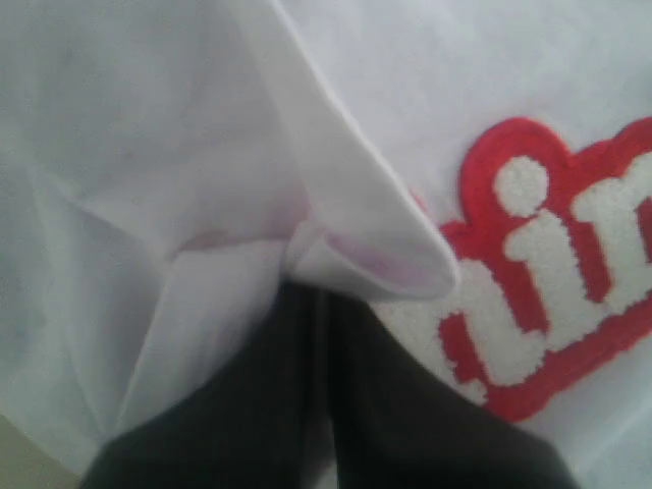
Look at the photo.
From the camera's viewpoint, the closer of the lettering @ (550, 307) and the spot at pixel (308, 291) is the spot at pixel (308, 291).
